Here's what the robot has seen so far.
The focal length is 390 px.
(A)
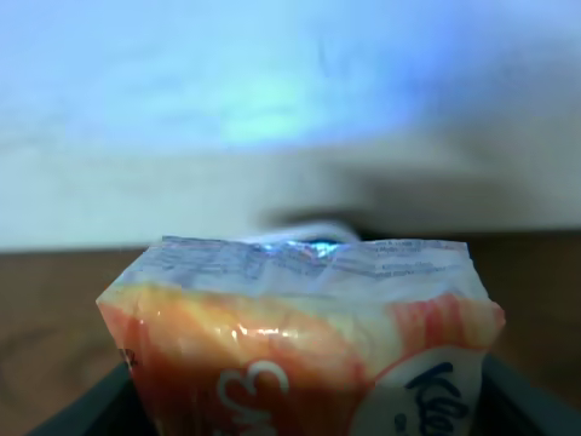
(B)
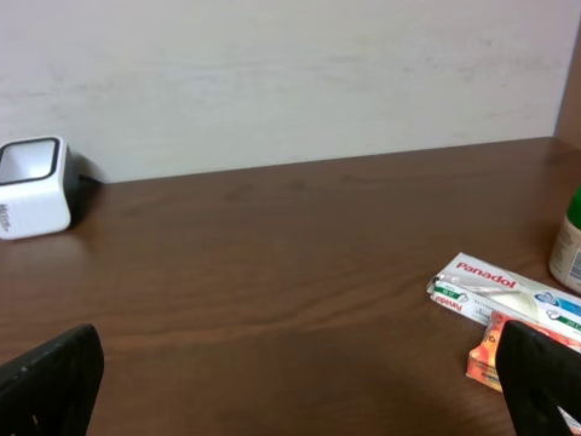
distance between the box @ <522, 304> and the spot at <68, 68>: 22.1 inches
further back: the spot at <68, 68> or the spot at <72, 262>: the spot at <68, 68>
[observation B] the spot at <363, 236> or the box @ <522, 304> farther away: the spot at <363, 236>
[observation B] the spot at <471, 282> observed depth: 12.9 inches
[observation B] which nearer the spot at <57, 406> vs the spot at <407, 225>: the spot at <57, 406>
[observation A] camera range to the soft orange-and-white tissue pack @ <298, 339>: 2.3 inches
